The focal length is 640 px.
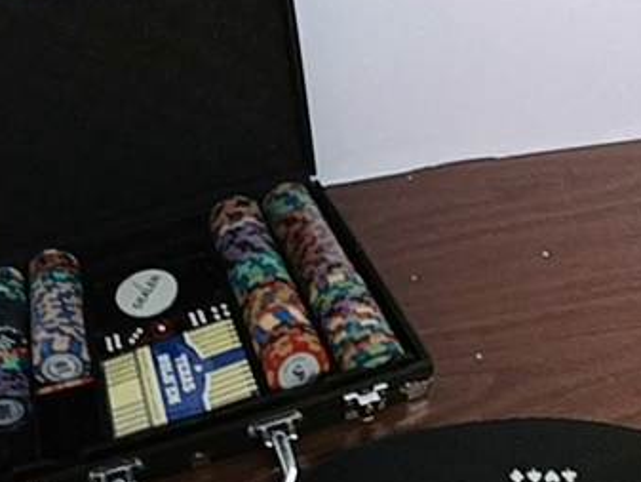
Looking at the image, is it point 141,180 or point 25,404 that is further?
point 141,180

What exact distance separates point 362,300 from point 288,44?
20.0 centimetres

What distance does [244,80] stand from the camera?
0.467 metres

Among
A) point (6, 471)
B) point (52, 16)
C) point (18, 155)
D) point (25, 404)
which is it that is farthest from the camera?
point (18, 155)

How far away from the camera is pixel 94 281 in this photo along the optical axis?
467 mm

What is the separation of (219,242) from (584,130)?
387 millimetres

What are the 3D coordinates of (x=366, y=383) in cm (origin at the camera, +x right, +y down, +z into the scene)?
(2.7, 8.2, 36.2)

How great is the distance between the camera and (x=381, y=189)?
560 millimetres

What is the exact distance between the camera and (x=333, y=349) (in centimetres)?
38.6

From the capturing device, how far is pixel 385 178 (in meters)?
0.571

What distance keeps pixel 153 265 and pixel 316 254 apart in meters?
0.138

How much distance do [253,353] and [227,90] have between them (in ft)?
0.650

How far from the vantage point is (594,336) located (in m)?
0.421

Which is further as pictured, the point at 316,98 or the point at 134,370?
the point at 316,98

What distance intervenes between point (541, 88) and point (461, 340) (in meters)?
0.277

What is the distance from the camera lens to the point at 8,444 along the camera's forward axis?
34.6 cm

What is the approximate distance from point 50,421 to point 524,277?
0.349 m

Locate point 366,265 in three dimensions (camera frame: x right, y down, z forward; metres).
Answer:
(0.031, 0.017, 0.434)

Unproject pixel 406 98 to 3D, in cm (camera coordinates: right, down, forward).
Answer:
(7.5, -12.4, 54.5)

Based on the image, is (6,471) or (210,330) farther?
(210,330)

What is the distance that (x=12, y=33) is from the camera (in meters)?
0.388

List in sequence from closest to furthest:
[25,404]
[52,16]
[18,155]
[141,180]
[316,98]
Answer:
[25,404], [52,16], [18,155], [141,180], [316,98]

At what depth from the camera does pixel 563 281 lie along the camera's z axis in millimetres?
463
